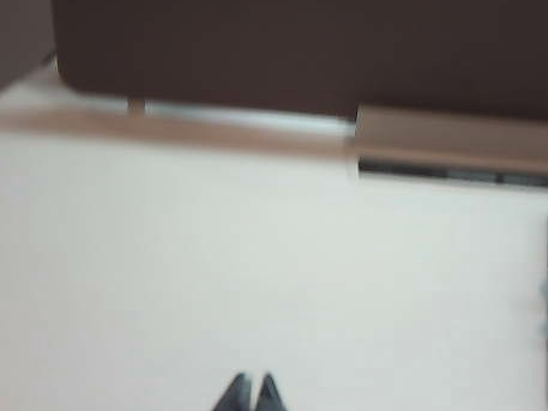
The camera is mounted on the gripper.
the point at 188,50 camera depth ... 744 millimetres.
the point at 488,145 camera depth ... 748 millimetres.
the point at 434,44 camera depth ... 708 millimetres.
